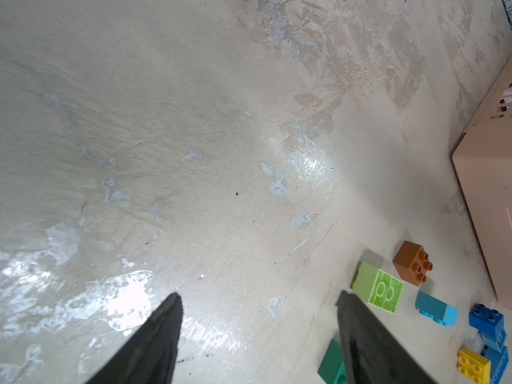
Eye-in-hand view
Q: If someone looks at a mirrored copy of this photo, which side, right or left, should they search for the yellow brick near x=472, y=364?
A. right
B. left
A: B.
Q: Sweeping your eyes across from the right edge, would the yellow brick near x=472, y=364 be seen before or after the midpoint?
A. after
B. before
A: B.
